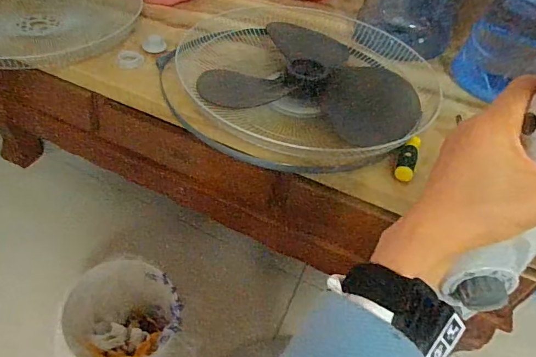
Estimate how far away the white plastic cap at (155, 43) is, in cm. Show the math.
Opposite edges: (141, 45), (167, 45)
True size: about 5.3 cm
Apparent size = 167 - 141 = 26 px
Focal length: about 420 px
Distance = focal length * true size / apparent size = 420 * 5.3 / 26 = 85.6 cm
